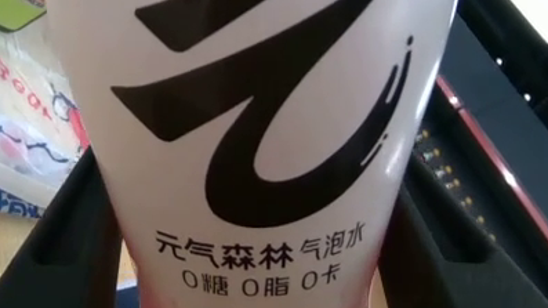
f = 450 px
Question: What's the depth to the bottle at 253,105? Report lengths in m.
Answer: The z-distance from the camera to the bottle at 253,105 is 0.063m.

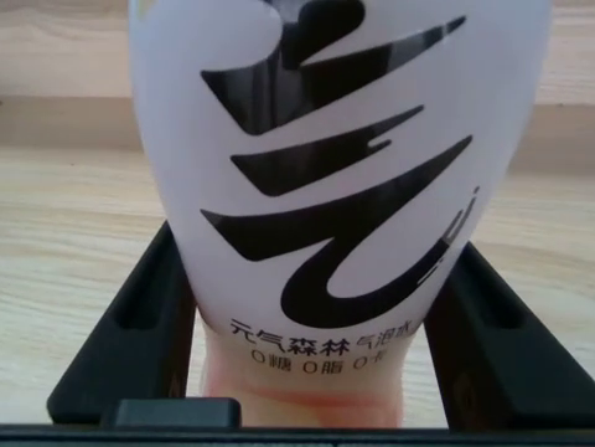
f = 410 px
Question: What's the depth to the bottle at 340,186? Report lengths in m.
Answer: The z-distance from the camera to the bottle at 340,186 is 0.061m.

